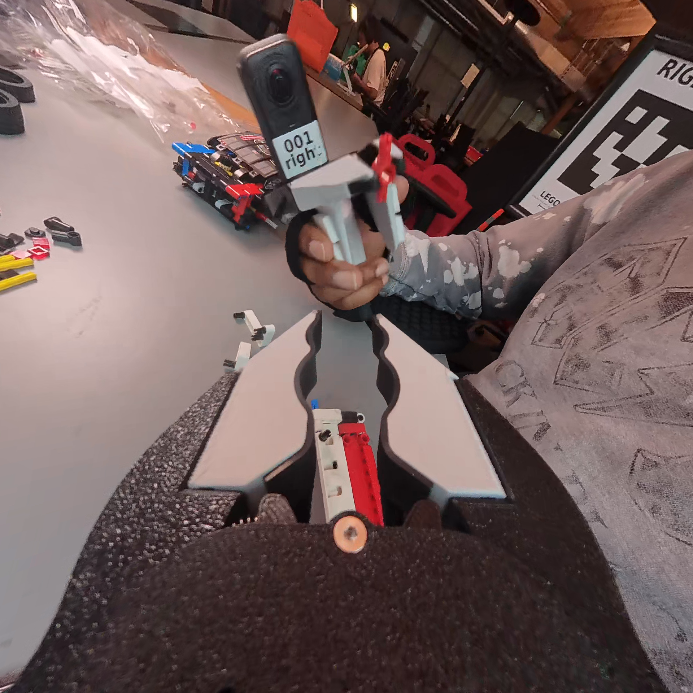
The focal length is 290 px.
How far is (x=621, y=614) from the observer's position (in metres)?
0.046

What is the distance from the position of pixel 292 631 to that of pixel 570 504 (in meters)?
0.058

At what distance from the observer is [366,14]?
4.134m

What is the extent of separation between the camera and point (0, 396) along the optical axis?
5.78 inches

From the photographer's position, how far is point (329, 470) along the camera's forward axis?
0.632 ft

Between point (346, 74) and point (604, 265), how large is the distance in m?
3.071

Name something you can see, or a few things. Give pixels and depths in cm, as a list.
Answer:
- grey table (112, 337): 19.3 cm
- brick vehicle model (229, 176): 31.3 cm

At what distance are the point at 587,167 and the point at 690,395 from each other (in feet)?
1.858

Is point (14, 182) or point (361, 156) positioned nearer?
point (361, 156)

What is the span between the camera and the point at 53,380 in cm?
16.2

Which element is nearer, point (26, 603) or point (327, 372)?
point (26, 603)

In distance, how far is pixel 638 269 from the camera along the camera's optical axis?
0.235m

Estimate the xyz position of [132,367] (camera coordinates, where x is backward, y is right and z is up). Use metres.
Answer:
(-0.186, -0.137, -0.014)

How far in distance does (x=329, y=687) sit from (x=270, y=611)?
0.012 metres

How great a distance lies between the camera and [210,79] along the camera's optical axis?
0.572m

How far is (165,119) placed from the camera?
14.65 inches

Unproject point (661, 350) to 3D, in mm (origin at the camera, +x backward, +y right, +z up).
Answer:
(-196, 213, -3)

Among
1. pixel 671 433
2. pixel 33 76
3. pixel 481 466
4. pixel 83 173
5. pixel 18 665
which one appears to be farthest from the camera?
pixel 33 76
